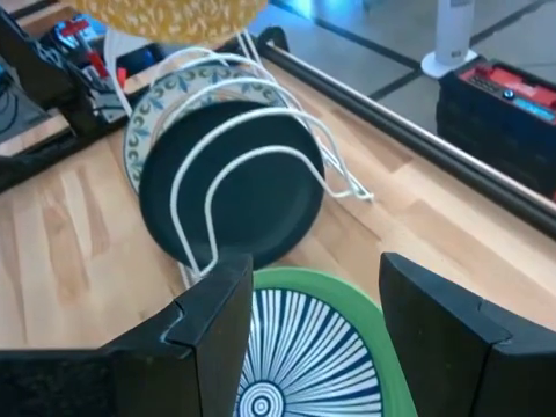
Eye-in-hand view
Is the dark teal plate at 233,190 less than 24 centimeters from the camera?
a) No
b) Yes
a
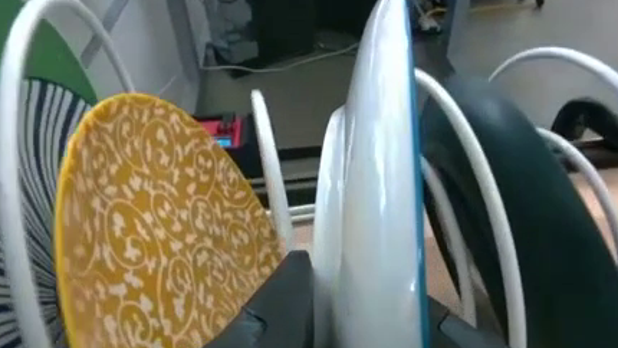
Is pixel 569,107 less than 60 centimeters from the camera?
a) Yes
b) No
a
